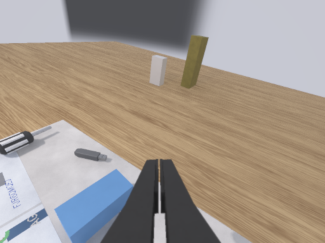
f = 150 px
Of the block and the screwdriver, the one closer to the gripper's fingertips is the block.
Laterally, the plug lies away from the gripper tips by 11.1 cm left.
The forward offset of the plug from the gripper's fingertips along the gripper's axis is 13.0 cm.
